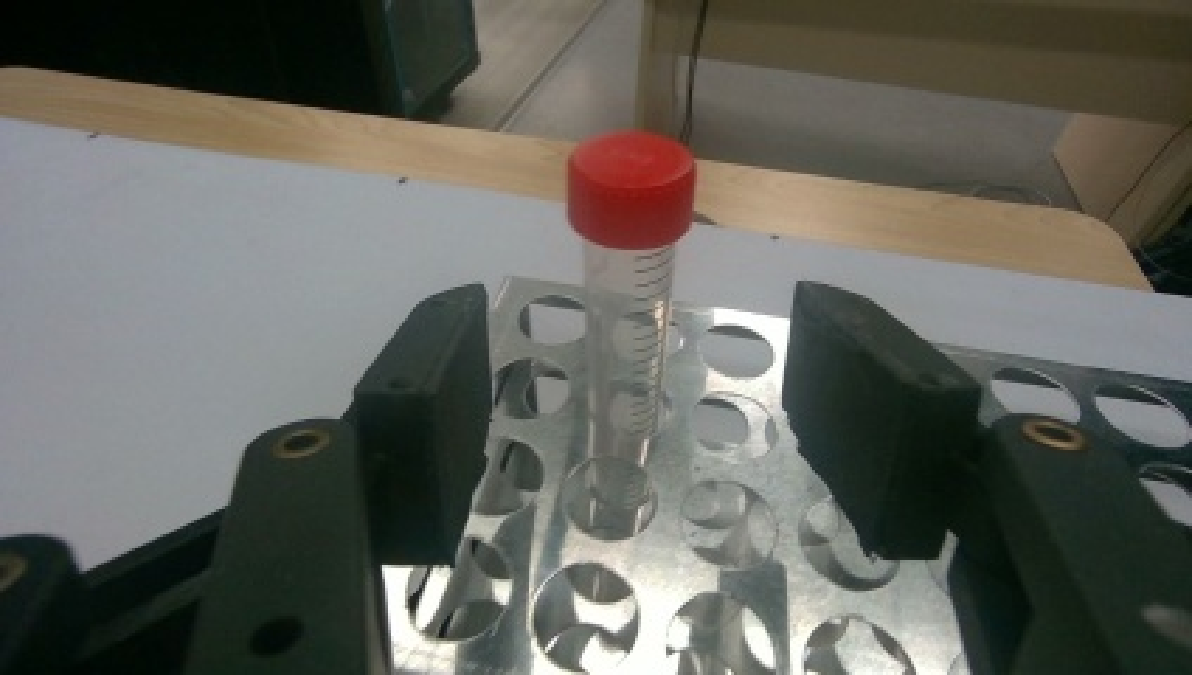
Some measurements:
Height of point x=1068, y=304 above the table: 0 mm.
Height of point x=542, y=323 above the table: 68 mm.
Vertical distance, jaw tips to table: 99 mm.
